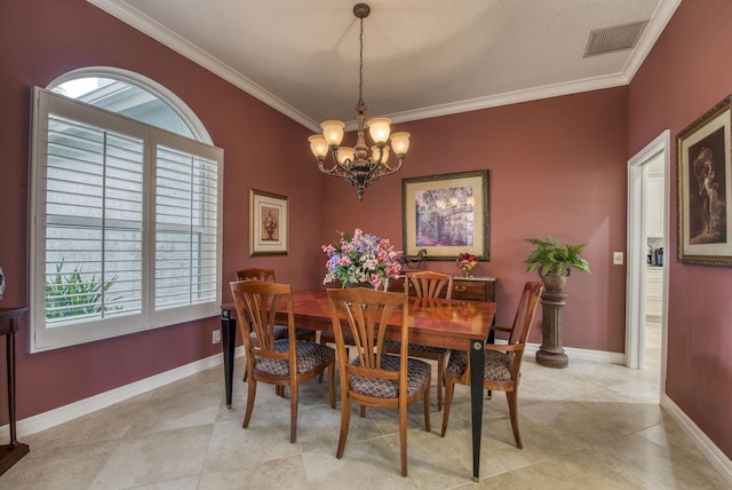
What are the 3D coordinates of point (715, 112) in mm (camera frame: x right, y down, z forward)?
(1973, -746, 1811)

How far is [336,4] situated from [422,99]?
1792 millimetres

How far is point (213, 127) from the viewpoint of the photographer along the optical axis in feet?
10.6

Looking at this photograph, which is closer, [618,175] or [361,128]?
[361,128]

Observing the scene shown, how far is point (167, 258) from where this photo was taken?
2795 mm

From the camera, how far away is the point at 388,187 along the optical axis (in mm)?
4520

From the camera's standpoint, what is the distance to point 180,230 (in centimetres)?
289

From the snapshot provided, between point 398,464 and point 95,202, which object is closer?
point 398,464

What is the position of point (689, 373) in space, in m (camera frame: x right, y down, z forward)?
(2.14, 0.85, 2.12)

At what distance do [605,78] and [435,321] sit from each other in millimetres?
3359

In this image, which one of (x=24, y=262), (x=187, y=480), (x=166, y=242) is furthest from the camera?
(x=166, y=242)

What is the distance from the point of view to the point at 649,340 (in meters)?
4.27

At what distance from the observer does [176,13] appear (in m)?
2.53

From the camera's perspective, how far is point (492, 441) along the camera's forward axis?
2.02 m

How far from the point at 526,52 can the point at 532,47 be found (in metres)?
0.07

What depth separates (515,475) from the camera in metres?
1.71

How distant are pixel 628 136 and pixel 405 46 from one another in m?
2.50

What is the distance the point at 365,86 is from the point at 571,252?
2818mm

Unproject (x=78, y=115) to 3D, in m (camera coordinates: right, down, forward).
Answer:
(-1.98, -0.89, 2.20)

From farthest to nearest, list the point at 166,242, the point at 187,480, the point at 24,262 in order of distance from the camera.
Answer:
the point at 166,242 > the point at 24,262 > the point at 187,480

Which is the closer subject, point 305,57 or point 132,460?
point 132,460

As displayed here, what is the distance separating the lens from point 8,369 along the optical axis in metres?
1.79

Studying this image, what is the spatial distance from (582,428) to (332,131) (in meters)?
2.75
